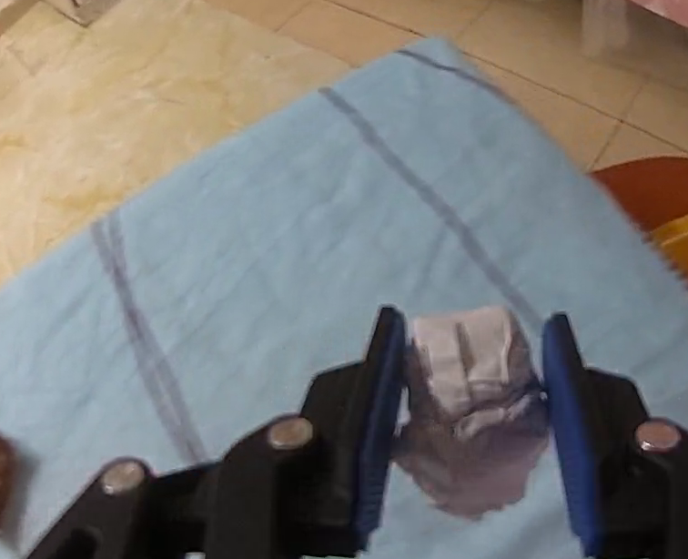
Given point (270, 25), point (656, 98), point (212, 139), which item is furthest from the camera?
point (270, 25)

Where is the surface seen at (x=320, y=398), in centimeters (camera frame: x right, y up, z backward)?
(-0.4, -2.0, -9.4)

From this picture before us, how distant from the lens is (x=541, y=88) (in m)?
1.239

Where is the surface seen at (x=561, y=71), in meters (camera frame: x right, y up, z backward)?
(0.532, 0.516, -1.251)

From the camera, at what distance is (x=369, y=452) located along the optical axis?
0.082m

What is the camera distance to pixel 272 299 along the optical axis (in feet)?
0.904

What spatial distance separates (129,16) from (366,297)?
76.72 inches

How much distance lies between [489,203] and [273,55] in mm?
1376

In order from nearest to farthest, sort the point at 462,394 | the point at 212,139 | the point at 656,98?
the point at 462,394 < the point at 656,98 < the point at 212,139

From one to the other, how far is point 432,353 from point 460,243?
168 millimetres

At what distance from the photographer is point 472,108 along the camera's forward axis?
11.79 inches

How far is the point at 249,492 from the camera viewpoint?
7.2 centimetres

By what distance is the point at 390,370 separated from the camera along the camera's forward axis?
3.94 inches

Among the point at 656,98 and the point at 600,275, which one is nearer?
the point at 600,275

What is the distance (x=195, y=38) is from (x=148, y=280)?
155.3 centimetres

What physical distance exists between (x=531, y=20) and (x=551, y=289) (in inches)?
54.12

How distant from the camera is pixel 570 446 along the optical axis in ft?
0.262

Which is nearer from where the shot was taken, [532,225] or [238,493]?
[238,493]

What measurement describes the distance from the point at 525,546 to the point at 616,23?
129.5cm

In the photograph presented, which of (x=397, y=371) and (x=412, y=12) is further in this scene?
(x=412, y=12)

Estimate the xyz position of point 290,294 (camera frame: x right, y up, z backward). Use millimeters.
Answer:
(-26, -8, -275)

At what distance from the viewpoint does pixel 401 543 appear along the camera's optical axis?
0.211 meters

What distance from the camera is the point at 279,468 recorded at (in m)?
0.077
